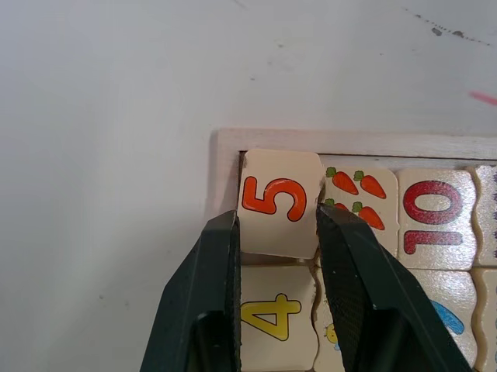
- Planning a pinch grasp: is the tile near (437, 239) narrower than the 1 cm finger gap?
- No.
